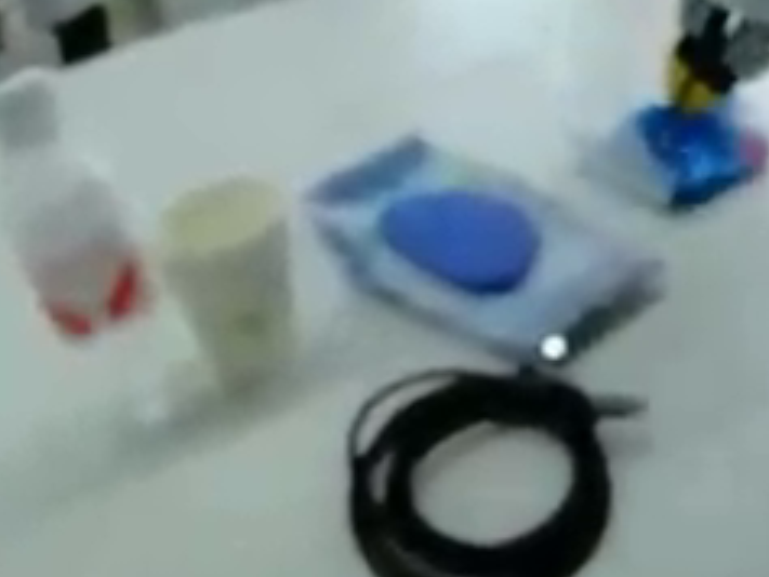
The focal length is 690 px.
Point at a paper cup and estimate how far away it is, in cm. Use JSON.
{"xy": [235, 280], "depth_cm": 30.2}
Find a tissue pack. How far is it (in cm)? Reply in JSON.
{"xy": [689, 157], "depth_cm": 43.2}
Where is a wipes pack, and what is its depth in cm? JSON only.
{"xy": [475, 247], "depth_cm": 38.9}
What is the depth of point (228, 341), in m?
0.325
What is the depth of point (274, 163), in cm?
54.3
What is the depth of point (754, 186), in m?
0.434
